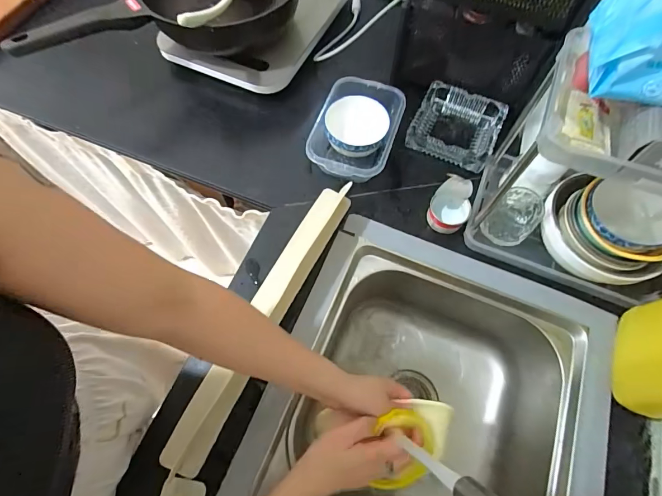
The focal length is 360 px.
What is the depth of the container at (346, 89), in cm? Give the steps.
Edge pixels: (370, 80), (338, 177)
Physical size ≈ 18.5 cm
Size in the image = √((370 − 338)² + (177 − 80)²) = 102 px
Distance from the camera = focal length × physical size / size in the image = 360 × 18.5 / 102 = 65.3 cm
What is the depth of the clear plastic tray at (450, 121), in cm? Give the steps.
Edge pixels: (417, 111), (497, 141)
Physical size ≈ 15.6 cm
Size in the image = √((497 − 417)² + (141 − 111)²) = 85 px
Distance from the camera = focal length × physical size / size in the image = 360 × 15.6 / 85 = 66.1 cm
